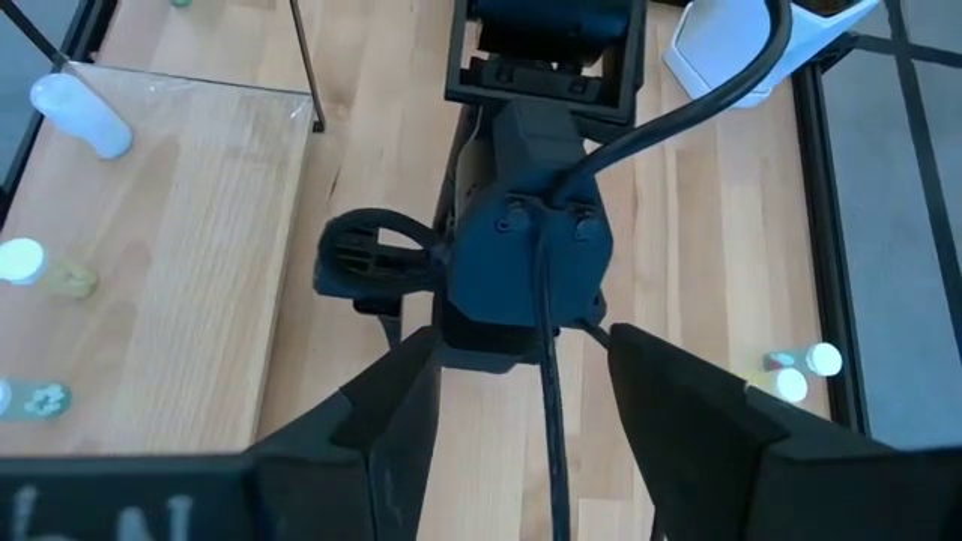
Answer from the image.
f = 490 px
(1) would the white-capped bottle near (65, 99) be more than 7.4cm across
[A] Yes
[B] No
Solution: B
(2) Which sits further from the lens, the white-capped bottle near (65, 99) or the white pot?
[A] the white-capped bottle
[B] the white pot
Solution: B
